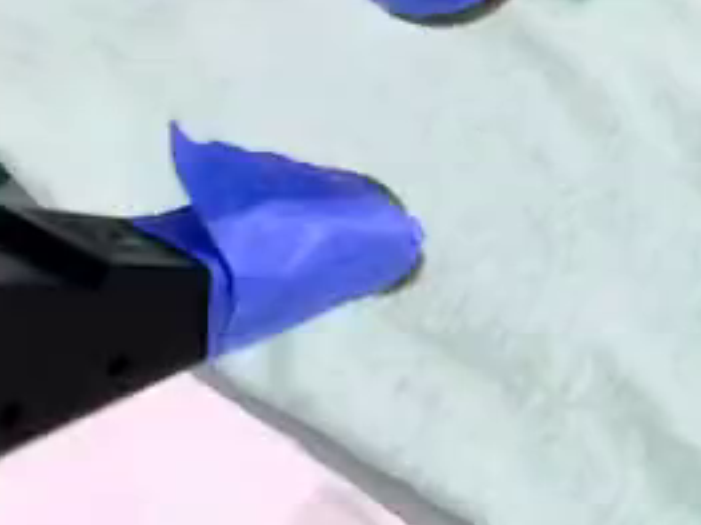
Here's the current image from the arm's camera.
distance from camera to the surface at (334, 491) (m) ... 0.268
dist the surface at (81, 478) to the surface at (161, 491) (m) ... 0.023
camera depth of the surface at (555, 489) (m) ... 0.249
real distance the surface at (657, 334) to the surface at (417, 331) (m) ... 0.064
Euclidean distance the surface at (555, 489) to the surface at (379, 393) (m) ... 0.054
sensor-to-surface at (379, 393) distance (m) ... 0.276
